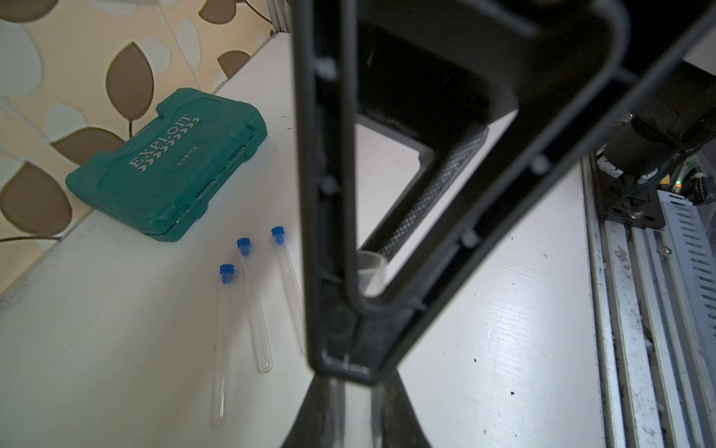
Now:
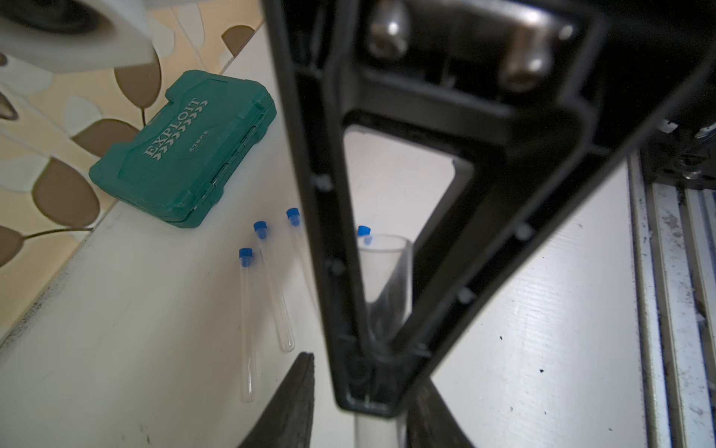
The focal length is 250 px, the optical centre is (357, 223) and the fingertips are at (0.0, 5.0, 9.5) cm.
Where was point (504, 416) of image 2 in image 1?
[477, 439]
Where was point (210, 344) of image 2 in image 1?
[181, 364]
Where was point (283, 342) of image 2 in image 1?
[260, 363]
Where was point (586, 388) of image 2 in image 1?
[553, 410]
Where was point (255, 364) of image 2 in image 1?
[228, 385]
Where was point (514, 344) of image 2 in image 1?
[487, 366]
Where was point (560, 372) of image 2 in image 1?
[529, 395]
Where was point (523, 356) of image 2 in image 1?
[495, 379]
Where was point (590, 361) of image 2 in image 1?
[556, 383]
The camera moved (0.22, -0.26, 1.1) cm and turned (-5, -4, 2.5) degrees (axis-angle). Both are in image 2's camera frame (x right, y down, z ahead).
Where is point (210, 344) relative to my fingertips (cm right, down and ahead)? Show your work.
Same point in image 1: (181, 364)
Lens distortion: small
Without the rotation = (181, 364) rotated by (5, 4, -2.5) degrees = (218, 338)
Shift in x = 218 - 210 = 8 px, too small to triangulate
Depth by eye ≈ 28.9 cm
Right of the camera ≈ -16.9 cm
Down from the camera ≈ 13.1 cm
From the fingertips = (right, down, depth) - fingertips = (-16.9, 13.1, 28.9) - (0.0, 5.0, 9.5) = (-16.9, 8.1, 19.4) cm
Between the fingers? no
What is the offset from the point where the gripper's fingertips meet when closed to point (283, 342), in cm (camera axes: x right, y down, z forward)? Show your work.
Same point in image 1: (260, 363)
Lens distortion: small
Without the rotation = (260, 363) rotated by (5, 4, -2.5) degrees = (289, 336)
Shift in x = 289 - 283 = 6 px, too small to triangulate
Depth by eye ≈ 27.8 cm
Right of the camera ≈ -8.2 cm
Down from the camera ≈ 12.4 cm
From the fingertips = (right, down, depth) - fingertips = (-8.2, 12.4, 27.8) - (0.0, 5.0, 9.5) = (-8.2, 7.4, 18.3) cm
Between the fingers? no
